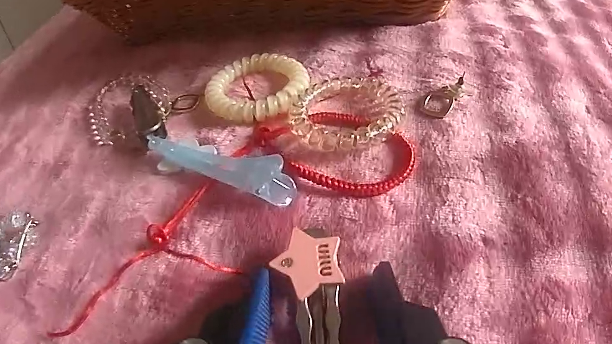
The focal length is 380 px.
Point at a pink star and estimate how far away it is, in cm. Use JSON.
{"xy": [310, 264], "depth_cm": 12.0}
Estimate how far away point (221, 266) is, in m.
0.128
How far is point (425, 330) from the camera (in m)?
0.087
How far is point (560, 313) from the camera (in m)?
0.102
